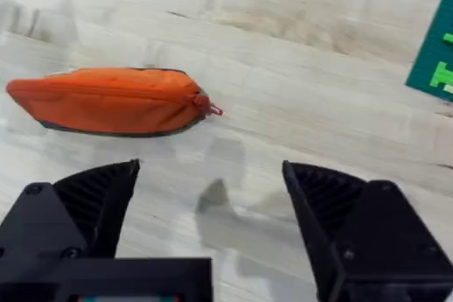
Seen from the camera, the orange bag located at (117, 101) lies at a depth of 0.36 m.
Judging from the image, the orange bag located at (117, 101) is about 0.23 m long.
